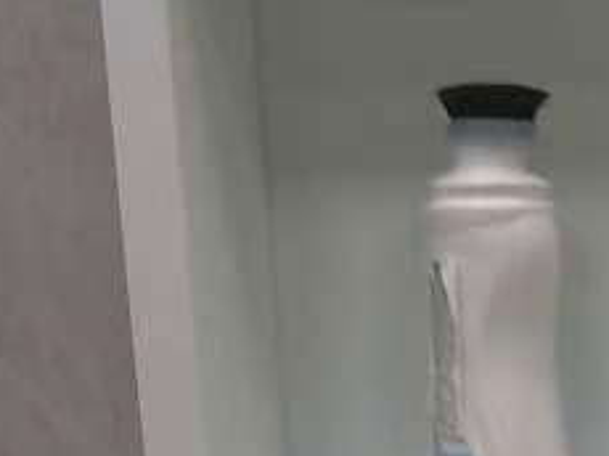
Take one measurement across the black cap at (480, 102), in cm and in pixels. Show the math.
Real span ≈ 2.9 cm
Edges: (443, 102), (544, 102)
Span in pixels = 544 - 443 = 101 px
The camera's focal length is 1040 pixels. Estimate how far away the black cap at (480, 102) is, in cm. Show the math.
Distance from the camera = focal length × real span / span in pixels = 1040 × 2.9 / 101 = 29.9 cm
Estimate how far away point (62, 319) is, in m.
0.384
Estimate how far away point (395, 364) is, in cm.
37.0
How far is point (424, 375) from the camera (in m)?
0.371
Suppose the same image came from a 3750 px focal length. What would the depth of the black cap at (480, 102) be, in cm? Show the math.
Distance from the camera = focal length × real span / span in pixels = 3750 × 2.9 / 101 = 107.7 cm
